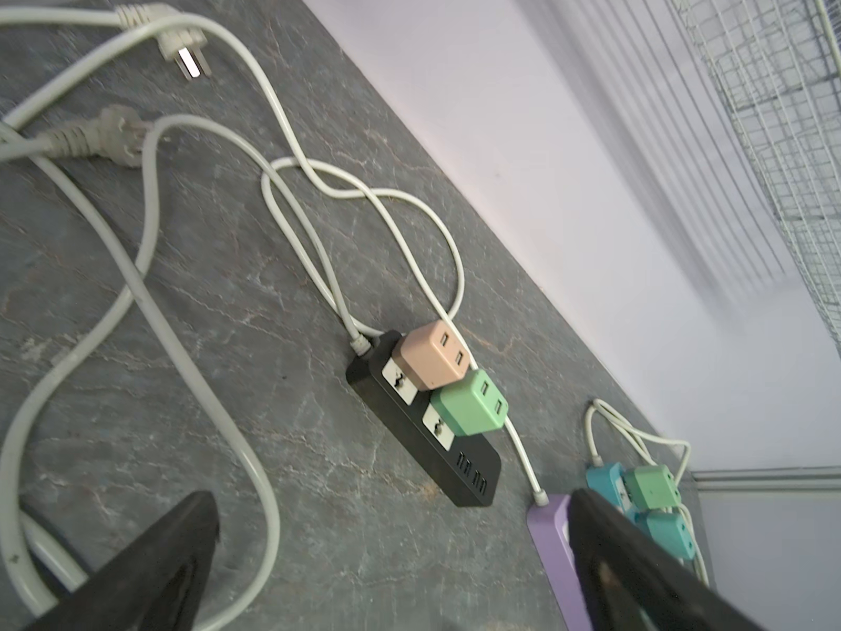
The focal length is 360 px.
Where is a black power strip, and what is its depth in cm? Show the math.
Pixel: (463, 465)
Endpoints: (369, 352), (492, 500)
Span in the image = sqrt((492 - 369)**2 + (500 - 352)**2) = 192 px
Real span ~ 15.9 cm
Distance from the camera = focal length * real span / span in the image = 360 * 15.9 / 192 = 29.8 cm
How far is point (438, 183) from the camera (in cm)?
48.0
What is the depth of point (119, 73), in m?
0.252
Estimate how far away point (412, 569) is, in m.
0.268
